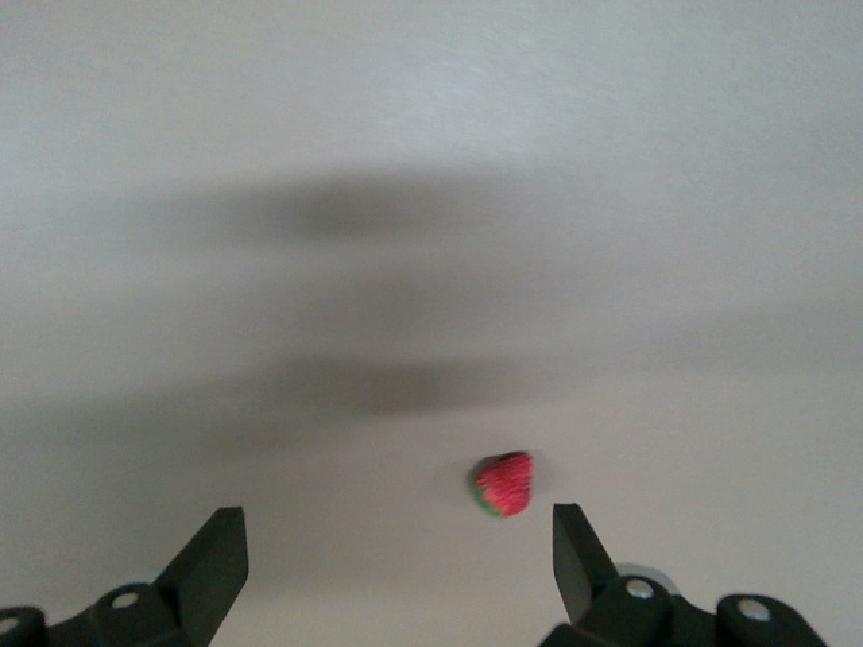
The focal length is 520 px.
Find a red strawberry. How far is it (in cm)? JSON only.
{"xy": [502, 484], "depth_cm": 30.1}
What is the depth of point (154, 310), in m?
0.283
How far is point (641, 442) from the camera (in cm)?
30.8
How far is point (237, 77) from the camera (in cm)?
24.6
